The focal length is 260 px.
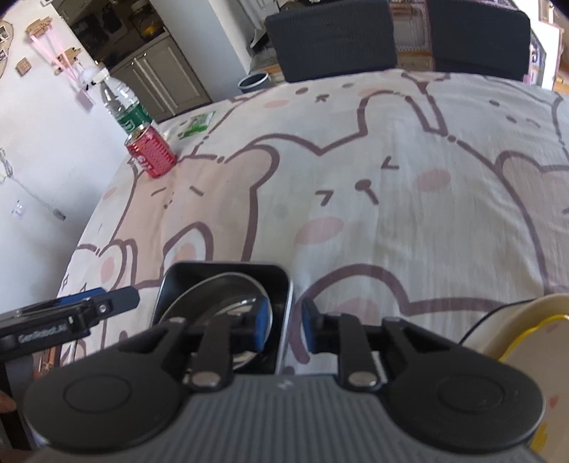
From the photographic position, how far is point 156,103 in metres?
2.124

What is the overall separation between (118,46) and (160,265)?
9.992ft

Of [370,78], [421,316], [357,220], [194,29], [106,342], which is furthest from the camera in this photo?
[194,29]

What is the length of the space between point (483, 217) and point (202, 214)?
1.109 feet

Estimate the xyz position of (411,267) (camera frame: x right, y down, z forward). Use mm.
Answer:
(115, 23, 218)

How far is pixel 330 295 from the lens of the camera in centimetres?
23.2

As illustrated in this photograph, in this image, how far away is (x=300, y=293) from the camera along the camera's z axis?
243 mm

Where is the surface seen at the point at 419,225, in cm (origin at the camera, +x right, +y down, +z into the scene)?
(13.2, -1.6, 23.5)

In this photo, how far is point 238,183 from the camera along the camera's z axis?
349 mm

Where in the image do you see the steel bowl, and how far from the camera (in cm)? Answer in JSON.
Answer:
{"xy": [221, 292], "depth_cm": 20.4}

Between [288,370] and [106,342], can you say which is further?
[106,342]

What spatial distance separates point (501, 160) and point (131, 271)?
1.709 ft

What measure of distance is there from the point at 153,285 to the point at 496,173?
446 mm

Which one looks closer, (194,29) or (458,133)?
(458,133)

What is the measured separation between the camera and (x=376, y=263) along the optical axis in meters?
0.233

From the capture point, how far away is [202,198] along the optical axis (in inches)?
14.26

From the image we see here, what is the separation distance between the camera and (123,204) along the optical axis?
444mm

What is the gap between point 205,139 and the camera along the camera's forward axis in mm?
447
